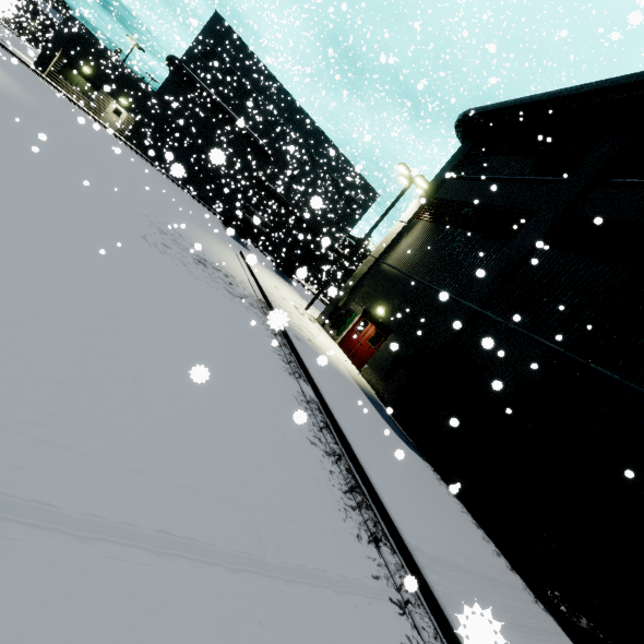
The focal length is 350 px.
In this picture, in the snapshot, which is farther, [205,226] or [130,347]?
[205,226]

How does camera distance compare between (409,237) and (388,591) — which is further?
(409,237)

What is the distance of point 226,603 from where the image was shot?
2.84 metres

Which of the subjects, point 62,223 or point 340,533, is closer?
point 340,533

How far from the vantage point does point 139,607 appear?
7.87 ft

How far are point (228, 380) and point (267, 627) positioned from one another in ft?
12.8

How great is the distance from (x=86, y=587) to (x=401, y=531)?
14.4 feet

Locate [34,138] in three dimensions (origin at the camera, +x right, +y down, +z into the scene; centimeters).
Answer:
(-909, -583, 1123)

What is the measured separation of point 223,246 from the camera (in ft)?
70.5

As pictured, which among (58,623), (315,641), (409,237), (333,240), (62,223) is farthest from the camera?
(333,240)

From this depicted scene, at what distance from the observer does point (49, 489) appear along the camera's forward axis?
264 cm

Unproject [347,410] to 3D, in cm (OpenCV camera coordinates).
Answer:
(67, 229, 900)

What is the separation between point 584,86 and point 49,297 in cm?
1759

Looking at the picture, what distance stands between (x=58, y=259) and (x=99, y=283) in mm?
660

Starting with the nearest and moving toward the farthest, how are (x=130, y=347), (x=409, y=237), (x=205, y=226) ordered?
(x=130, y=347) < (x=409, y=237) < (x=205, y=226)

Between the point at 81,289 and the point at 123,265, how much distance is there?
2.24m

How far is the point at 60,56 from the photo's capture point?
31223 millimetres

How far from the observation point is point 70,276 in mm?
5469

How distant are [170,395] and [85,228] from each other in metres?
5.27

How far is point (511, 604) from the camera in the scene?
601cm

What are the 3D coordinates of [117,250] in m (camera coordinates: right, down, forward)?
(-4.58, -1.61, 7.93)

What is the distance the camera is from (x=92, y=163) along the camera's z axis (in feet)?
47.4

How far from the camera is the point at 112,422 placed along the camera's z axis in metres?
3.60
